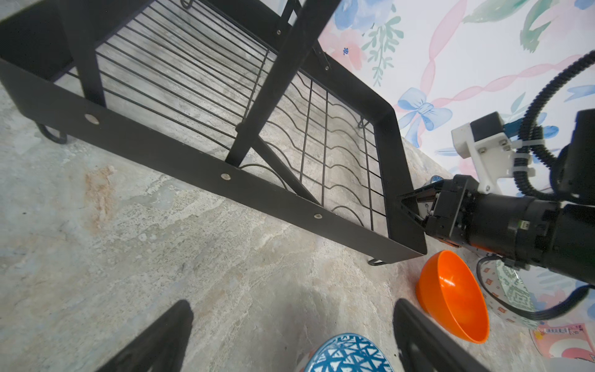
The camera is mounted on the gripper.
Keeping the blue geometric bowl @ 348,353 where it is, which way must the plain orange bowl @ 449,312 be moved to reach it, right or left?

Left

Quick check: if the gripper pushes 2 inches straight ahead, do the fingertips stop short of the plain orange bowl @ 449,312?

Yes

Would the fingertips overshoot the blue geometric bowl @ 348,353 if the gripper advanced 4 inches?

Yes

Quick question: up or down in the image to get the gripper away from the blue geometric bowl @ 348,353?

Up

